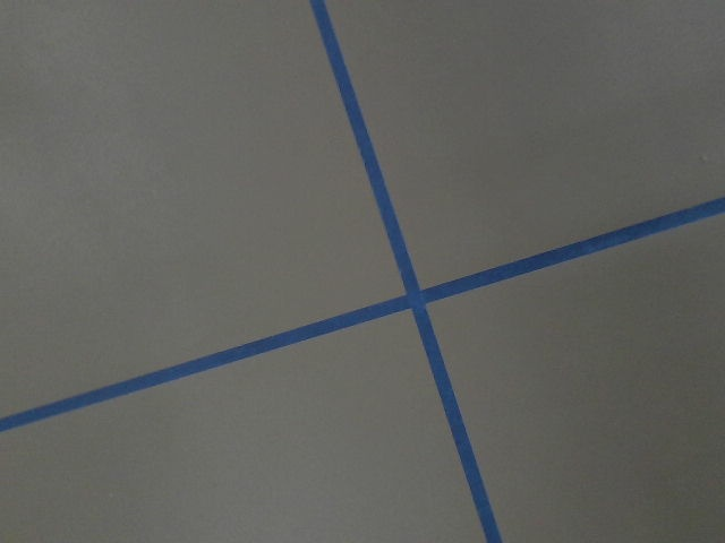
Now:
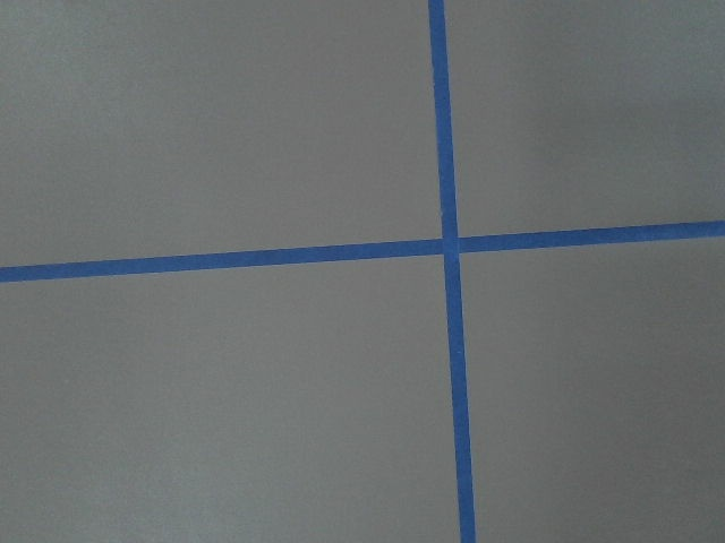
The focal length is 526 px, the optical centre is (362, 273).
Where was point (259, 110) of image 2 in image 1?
[221, 220]
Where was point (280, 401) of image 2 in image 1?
[298, 474]
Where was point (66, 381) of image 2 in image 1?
[110, 497]
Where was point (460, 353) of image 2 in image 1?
[449, 395]
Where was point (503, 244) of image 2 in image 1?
[463, 287]
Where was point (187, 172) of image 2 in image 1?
[172, 289]
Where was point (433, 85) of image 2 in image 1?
[364, 161]
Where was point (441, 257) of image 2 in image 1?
[410, 311]
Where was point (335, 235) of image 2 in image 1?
[311, 314]
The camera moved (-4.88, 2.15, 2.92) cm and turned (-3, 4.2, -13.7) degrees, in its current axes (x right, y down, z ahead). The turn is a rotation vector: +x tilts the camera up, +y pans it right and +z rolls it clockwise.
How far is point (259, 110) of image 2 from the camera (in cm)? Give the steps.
In image 1: (221, 220)
Lens distortion: small
With the camera's turn undone = (221, 220) rotated by (3, -4.2, 13.7) degrees = (198, 153)
Shift in x = 198 - 259 = -61 px
Pixels from centre = 198 - 362 = -164 px
Depth = (focal length * move right - pixels from centre * move ahead) / shift = (526 * (-4.88) - (-164) * 2.92) / (-61) = (-2566.88 - (-478.88)) / (-61) = -2088 / (-61) = 34.2 cm
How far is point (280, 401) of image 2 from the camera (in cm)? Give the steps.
In image 1: (298, 474)
Lens distortion: small
With the camera's turn undone = (298, 474) rotated by (3, -4.2, 13.7) degrees = (218, 421)
Shift in x = 218 - 280 = -62 px
Pixels from centre = 218 - 362 = -144 px
Depth = (focal length * move right - pixels from centre * move ahead) / shift = (526 * (-4.88) - (-144) * 2.92) / (-62) = (-2566.88 - (-420.48)) / (-62) = -2146.4 / (-62) = 34.6 cm
